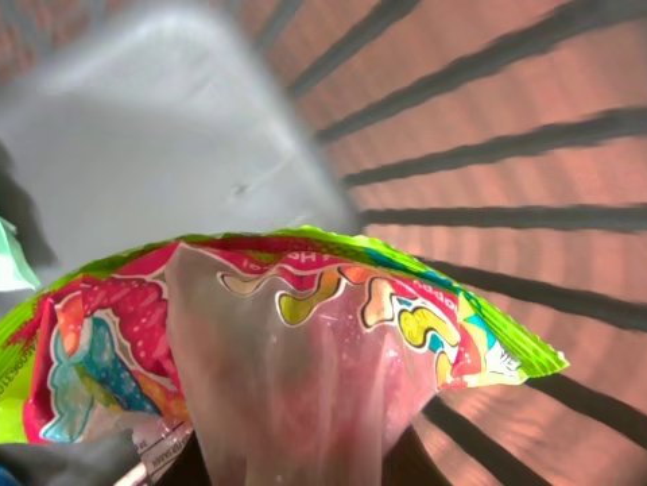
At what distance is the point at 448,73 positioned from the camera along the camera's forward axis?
0.580 feet

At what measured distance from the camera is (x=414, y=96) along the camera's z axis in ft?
0.65

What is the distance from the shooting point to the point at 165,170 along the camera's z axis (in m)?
0.28

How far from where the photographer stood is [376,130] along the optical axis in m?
0.24

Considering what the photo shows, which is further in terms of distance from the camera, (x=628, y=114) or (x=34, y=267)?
(x=34, y=267)

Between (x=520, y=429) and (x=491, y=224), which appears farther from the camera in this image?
(x=491, y=224)

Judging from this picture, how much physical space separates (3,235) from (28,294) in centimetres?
4.5

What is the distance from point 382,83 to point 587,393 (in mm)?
153

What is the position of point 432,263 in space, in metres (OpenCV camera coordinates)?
(0.061, 0.012, 0.254)

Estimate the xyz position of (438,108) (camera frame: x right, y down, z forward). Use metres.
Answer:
(0.050, -0.058, 0.193)

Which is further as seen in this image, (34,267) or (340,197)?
(340,197)

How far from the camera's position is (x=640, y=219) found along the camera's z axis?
5.90 inches

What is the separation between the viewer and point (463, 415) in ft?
0.59

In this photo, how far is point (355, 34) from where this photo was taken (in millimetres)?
202

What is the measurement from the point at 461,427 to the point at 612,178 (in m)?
0.11

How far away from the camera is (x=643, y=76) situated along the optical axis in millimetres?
125

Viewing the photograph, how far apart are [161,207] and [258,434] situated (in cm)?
24.4
